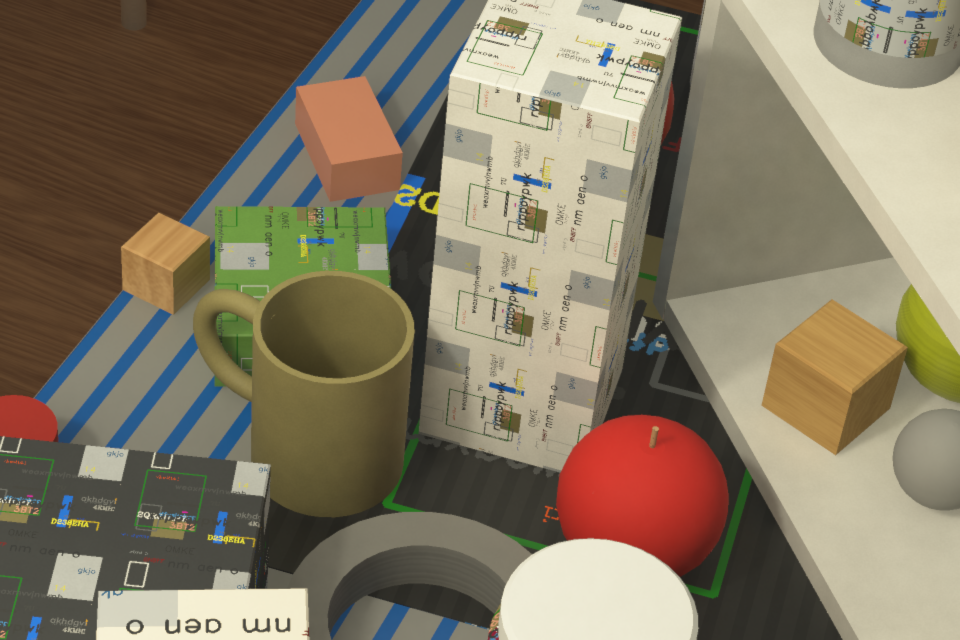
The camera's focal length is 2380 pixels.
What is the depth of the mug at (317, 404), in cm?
99.9
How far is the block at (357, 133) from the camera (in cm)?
116.2
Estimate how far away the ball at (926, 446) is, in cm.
98.7
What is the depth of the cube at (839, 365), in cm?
104.1
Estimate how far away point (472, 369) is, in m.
1.000
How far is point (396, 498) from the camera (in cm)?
100.9
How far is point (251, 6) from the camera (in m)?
2.690
